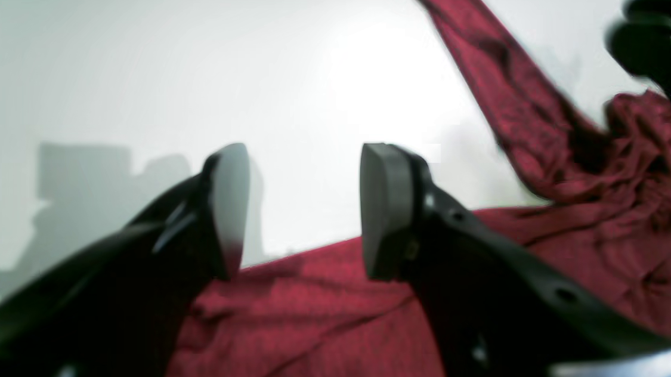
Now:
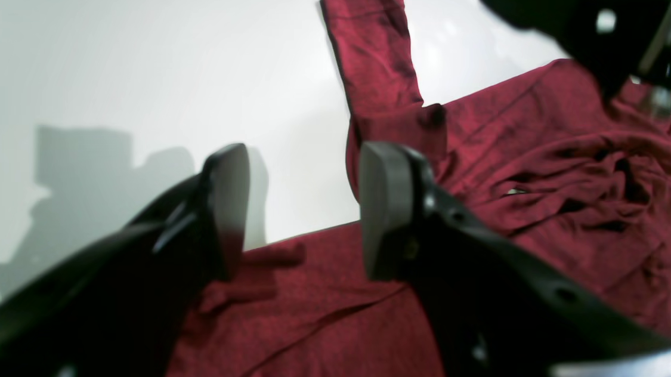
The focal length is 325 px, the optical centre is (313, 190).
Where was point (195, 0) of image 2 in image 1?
[195, 15]
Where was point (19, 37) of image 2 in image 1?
[24, 51]
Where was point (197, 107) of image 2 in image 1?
[196, 118]
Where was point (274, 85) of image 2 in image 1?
[271, 96]
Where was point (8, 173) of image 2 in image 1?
[10, 183]
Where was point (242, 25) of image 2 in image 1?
[240, 38]
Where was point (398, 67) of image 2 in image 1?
moved
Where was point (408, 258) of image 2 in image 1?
on the gripper
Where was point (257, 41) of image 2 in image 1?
[255, 54]
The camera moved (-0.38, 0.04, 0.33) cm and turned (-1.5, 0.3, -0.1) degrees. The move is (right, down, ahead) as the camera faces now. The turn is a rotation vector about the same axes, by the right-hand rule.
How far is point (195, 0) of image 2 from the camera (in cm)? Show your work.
Match in image 1: (195, 15)
Lens distortion: small
Corrected for the turn = (195, 15) rotated by (1.5, -0.3, 0.1) degrees = (192, 3)
Shift in x = 192 - 195 = -3 px, too small to triangulate
Estimated depth ≈ 22.4 cm
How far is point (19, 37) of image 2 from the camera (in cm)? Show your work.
Match in image 1: (24, 51)
Lens distortion: small
Corrected for the turn = (24, 51) rotated by (1.5, -0.3, 0.1) degrees = (18, 40)
Shift in y = 40 - 37 = 3 px, too small to triangulate
Estimated depth ≈ 19.0 cm
